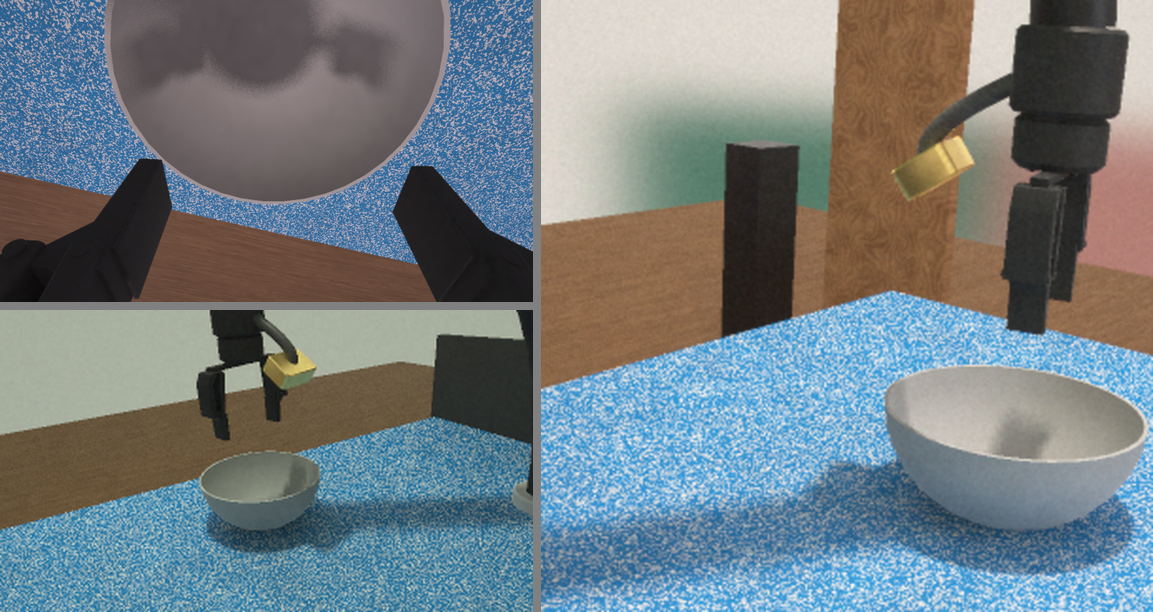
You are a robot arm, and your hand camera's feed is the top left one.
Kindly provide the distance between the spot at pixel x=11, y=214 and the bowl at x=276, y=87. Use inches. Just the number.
80.0

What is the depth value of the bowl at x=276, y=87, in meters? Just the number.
0.233

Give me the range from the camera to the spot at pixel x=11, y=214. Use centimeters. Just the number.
159.9

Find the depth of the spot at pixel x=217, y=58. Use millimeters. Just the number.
217

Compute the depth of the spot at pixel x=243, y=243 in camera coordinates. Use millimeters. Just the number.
1737

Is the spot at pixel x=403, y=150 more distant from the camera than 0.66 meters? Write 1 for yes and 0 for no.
0

